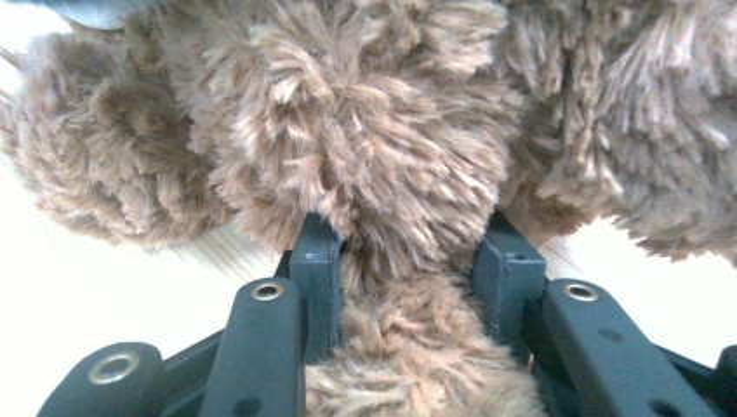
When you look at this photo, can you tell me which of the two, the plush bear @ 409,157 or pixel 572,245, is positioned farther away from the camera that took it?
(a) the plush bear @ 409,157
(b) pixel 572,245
b
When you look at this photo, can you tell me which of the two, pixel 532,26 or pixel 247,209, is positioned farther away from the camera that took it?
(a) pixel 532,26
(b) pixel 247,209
b
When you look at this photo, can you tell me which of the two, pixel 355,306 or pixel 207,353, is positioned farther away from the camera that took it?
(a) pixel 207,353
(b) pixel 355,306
b
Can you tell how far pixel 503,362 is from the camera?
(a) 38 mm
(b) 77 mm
b
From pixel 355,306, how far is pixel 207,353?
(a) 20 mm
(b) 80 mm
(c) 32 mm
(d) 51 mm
c
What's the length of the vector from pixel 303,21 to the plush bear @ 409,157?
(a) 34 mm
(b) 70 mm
a
